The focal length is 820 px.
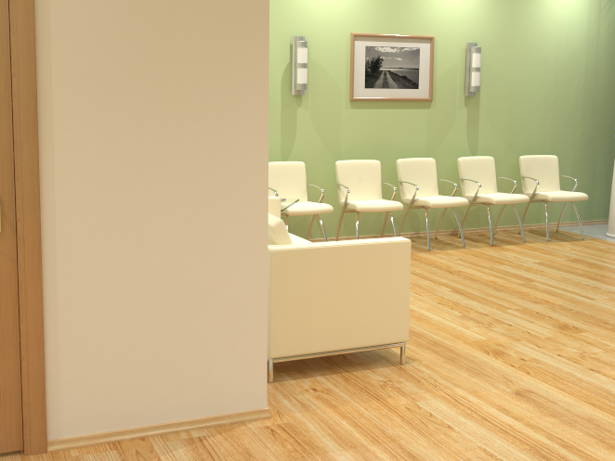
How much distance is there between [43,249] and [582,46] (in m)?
7.84

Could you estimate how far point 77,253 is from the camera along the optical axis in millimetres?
3546

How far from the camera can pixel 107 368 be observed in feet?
12.1

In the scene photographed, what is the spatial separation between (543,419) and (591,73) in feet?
21.9

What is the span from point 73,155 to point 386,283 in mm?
1996

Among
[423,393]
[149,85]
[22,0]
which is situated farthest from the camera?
[423,393]

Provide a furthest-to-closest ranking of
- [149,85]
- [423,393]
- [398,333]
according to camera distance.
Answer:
1. [398,333]
2. [423,393]
3. [149,85]

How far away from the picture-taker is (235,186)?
12.4 ft

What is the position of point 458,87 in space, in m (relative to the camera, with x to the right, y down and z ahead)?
(1.65, -1.57, 9.02)

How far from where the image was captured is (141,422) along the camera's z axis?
3.79 m

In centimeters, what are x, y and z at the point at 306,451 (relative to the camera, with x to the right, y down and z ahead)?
(-1, 98, 368)

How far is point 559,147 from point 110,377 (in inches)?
289

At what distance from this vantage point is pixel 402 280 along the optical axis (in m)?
4.75

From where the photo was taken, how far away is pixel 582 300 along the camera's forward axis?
21.1 feet

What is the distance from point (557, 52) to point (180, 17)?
22.8 ft

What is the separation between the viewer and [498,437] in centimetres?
387

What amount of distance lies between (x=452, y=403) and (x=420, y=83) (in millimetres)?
5197

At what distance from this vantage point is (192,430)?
3.88 m

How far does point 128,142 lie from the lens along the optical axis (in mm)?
3557

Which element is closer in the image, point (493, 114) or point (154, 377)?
point (154, 377)

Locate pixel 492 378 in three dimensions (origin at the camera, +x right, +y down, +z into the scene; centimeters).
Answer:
(103, 82, 464)

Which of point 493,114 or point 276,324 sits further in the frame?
point 493,114

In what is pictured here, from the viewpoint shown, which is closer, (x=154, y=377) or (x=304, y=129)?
(x=154, y=377)
